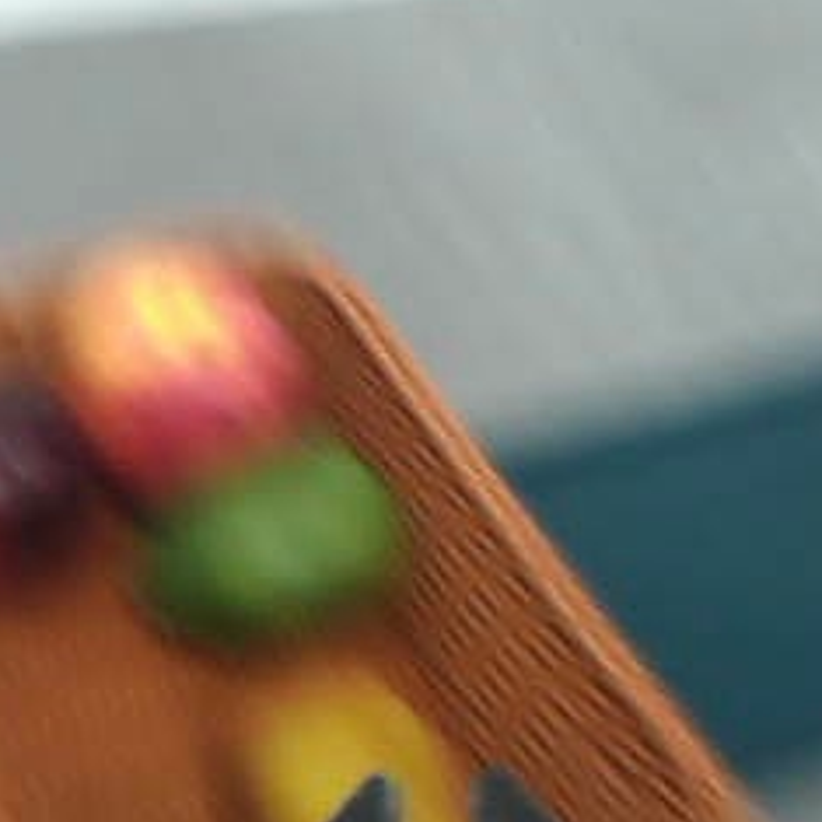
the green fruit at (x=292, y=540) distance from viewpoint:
45.7 centimeters
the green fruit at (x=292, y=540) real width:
4.8 centimeters
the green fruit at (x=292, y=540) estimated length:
7.7 centimeters
